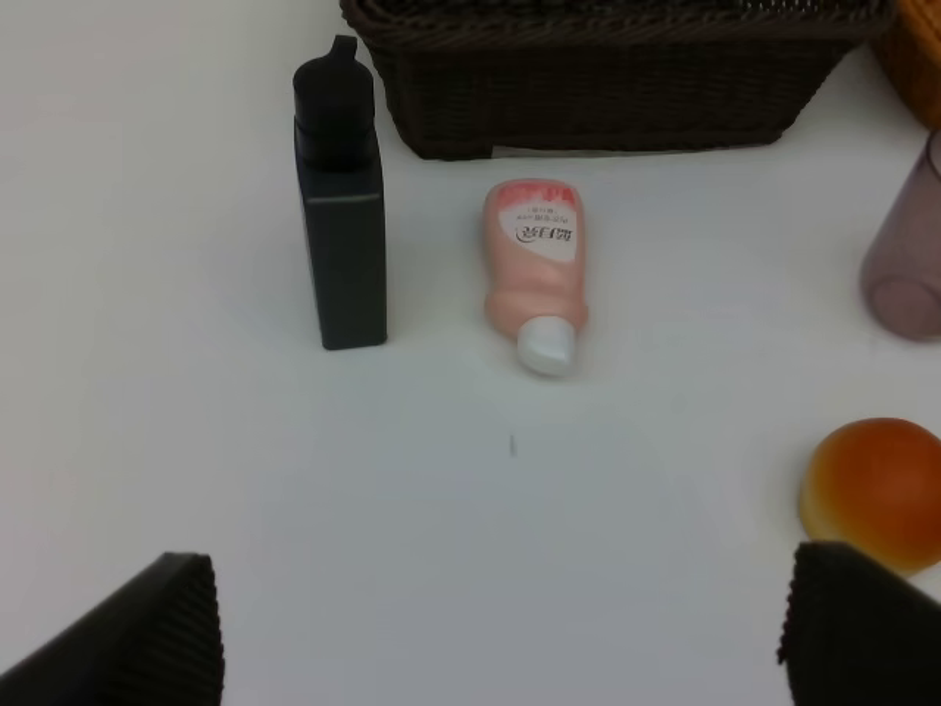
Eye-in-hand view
sideways move needed to align with the pink tube?
[1] right by 29 millimeters
[2] left by 29 millimeters
=> [1] right by 29 millimeters
What's the along-axis gap between the gripper tips and the pink tube?
[1] 603 millimeters
[2] 1122 millimeters
[3] 2087 millimeters
[4] 324 millimeters
=> [4] 324 millimeters
Q: lateral offset of the pump bottle from the end effector's fingertips.
[1] right by 60 millimeters
[2] left by 60 millimeters
=> [2] left by 60 millimeters
Give me the fingertip distance to the red-orange fruit.
[1] 681 millimeters
[2] 444 millimeters
[3] 290 millimeters
[4] 1044 millimeters
=> [3] 290 millimeters
Still short of the pump bottle after the jaws advance 400 millimeters straight ahead?
[1] No
[2] Yes
=> [1] No
